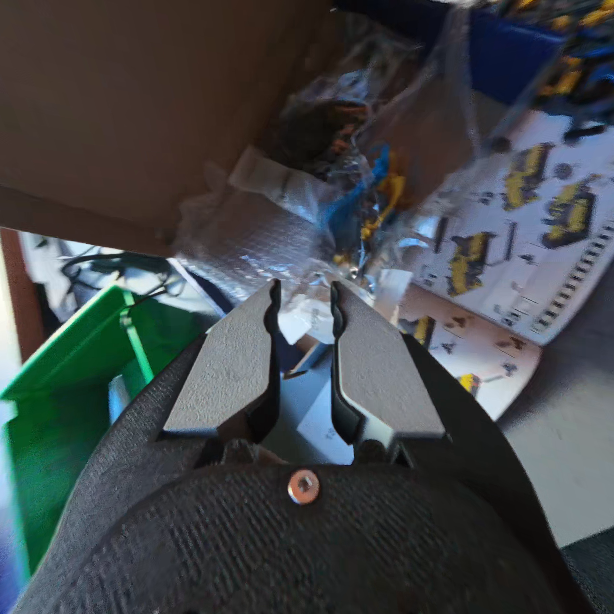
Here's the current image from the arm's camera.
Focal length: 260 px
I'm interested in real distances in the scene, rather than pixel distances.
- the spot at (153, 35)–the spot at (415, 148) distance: 9 inches
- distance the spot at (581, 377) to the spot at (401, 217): 7 inches
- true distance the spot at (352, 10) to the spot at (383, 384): 15 inches
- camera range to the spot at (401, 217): 9 inches
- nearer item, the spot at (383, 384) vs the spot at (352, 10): the spot at (383, 384)
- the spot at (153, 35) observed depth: 7 inches
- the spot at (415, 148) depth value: 10 inches
